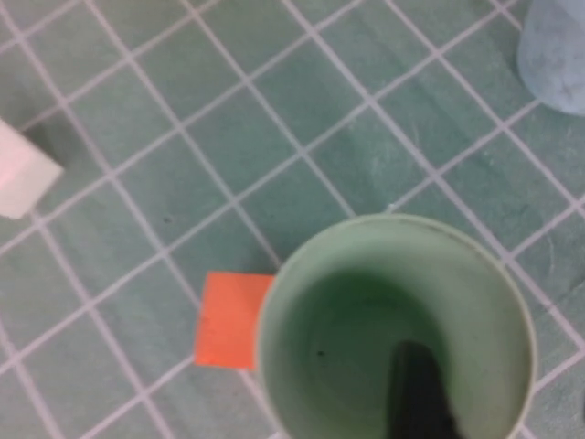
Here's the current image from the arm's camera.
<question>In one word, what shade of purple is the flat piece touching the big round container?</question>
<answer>Orange</answer>
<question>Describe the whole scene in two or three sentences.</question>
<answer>The camera looks down on a green tiled surface with pale grout lines. A round green container is near the bottom, with an orange piece beside it and a dark, blurry shape in front of it. A white block is at the left edge and a pale blue object is in the top right corner.</answer>
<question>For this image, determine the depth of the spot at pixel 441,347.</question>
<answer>~8.6 in.</answer>
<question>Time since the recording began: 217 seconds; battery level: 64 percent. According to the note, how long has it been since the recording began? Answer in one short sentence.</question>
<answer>It has been 217 seconds since the recording began.</answer>
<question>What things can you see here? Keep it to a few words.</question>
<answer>Green round container, orange piece, white block, pale blue object, tiled surface</answer>
